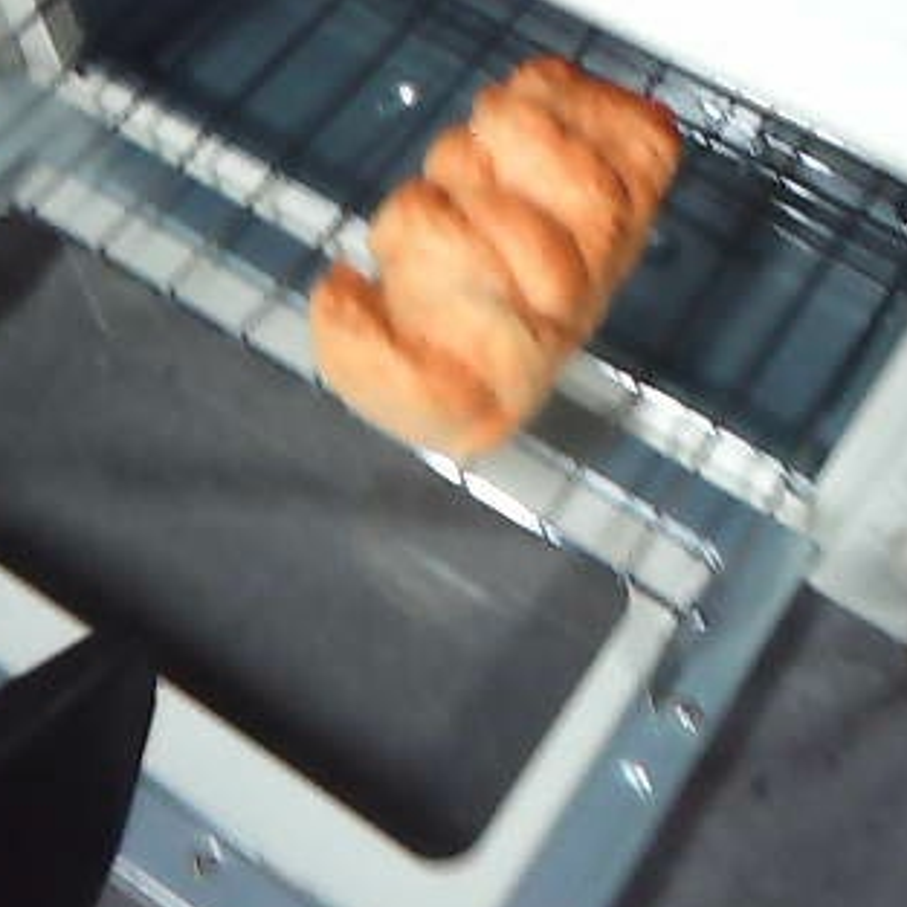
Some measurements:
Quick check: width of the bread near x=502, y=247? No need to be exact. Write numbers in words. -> fifty-four millimetres
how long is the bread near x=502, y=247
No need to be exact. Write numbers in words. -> one hundred two millimetres
